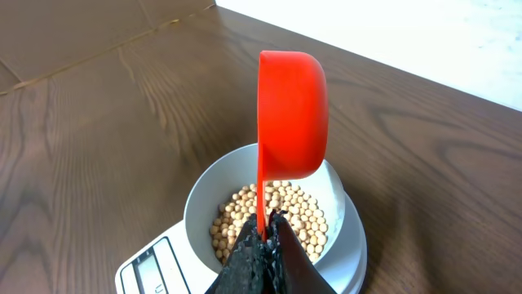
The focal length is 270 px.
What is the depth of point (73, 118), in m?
0.53
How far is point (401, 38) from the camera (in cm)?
38.6
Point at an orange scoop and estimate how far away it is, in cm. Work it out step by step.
Pixel: (292, 96)
Edges: (258, 145), (326, 145)
Apparent size = 326 - 258 = 68 px
Actual size ≈ 2.7 cm
Distance from the camera = focal length · actual size / apparent size = 270 · 2.7 / 68 = 10.7 cm
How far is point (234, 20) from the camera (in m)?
0.73
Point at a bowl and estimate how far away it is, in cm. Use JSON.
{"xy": [231, 174], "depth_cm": 24.1}
